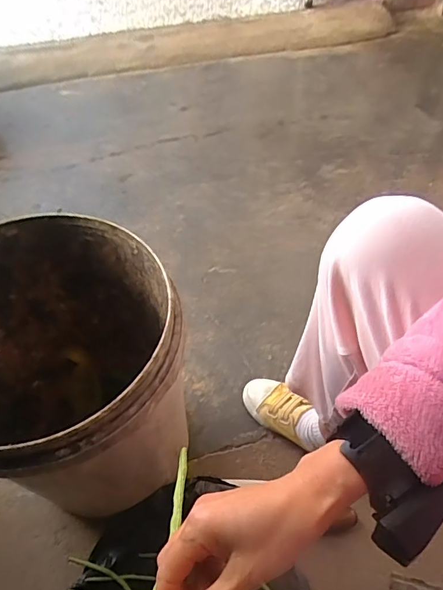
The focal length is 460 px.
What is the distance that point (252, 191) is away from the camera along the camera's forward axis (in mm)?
1274

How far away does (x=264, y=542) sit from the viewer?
24.7cm

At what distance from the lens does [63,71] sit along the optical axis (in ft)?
7.997

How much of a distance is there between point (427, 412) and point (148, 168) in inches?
52.46

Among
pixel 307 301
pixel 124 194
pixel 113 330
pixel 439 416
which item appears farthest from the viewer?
pixel 124 194

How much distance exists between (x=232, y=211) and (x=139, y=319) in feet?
1.813

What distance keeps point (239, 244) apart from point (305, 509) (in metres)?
0.885

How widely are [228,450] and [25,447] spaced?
0.440m

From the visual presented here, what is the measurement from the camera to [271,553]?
0.799 feet

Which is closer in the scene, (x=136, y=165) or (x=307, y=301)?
(x=307, y=301)

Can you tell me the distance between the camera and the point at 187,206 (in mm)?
1281

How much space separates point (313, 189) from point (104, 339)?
733mm

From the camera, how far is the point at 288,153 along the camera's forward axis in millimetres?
1446

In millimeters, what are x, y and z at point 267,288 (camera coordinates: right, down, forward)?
(103, -6, 1044)

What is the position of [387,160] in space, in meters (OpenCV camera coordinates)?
(0.473, -0.361, 1.404)

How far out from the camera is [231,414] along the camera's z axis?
2.696ft

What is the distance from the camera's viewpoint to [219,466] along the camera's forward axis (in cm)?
76.1

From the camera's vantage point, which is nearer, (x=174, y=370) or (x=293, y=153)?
(x=174, y=370)

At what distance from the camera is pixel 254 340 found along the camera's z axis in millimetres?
940

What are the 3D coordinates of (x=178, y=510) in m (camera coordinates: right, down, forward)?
(-0.035, 0.179, 0.350)

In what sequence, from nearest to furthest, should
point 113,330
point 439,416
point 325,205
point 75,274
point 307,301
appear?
point 439,416
point 75,274
point 113,330
point 307,301
point 325,205

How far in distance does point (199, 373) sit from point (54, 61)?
2106 mm

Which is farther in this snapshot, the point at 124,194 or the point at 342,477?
the point at 124,194
